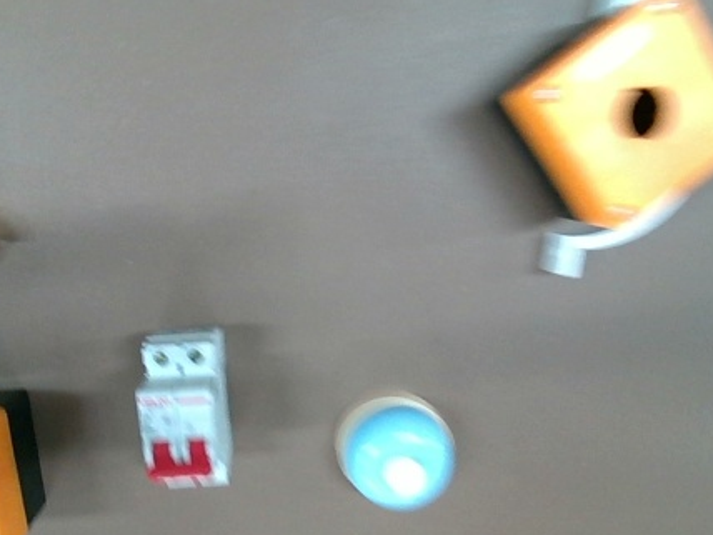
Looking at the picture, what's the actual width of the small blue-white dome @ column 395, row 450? 6.8 cm
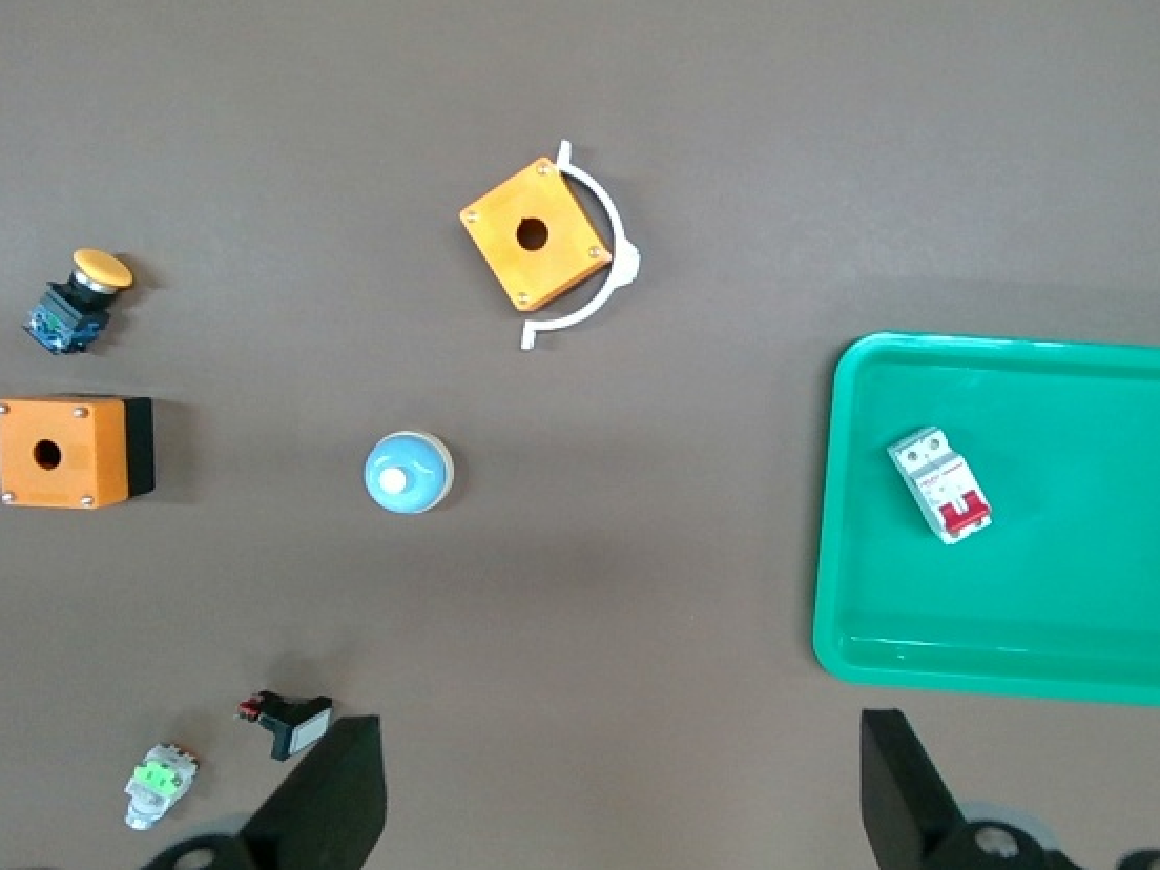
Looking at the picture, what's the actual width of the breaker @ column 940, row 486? 4.3 cm
